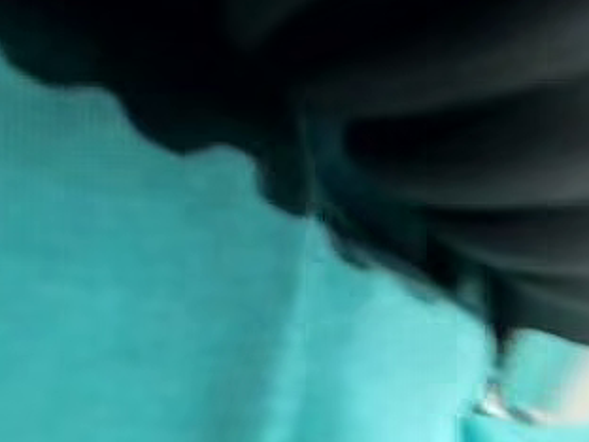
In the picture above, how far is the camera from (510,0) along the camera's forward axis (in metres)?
0.07

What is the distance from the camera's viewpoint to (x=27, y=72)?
0.07 m

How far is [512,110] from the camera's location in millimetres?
79

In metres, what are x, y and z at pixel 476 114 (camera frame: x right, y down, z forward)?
(0.022, -0.013, 0.081)

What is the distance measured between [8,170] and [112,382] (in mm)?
30

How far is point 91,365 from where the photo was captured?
0.07 meters

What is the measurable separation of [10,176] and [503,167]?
63 mm

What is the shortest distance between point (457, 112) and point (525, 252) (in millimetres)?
27

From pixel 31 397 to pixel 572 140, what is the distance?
0.07 m

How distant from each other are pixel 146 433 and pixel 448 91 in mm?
58

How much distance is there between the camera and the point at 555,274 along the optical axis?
0.336ft

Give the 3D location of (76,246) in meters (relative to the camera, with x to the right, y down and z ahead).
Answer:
(-0.028, 0.003, 0.070)

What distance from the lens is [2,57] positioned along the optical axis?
6.9cm

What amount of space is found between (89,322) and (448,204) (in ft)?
0.18

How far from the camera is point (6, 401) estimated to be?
6.5 centimetres

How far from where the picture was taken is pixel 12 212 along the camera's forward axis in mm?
67

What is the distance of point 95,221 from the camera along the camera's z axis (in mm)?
72

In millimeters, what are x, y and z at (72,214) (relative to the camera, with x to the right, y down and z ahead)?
(-28, -1, 71)
